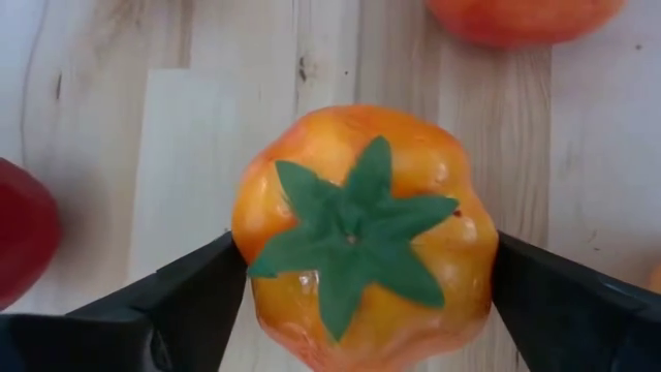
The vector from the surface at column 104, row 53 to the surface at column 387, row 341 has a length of 7 inches.
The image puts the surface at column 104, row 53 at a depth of 6 inches.
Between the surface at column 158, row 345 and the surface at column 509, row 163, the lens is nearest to the surface at column 158, row 345.
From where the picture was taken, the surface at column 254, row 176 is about 3 inches away.
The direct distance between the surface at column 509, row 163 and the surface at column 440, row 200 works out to 3 inches.
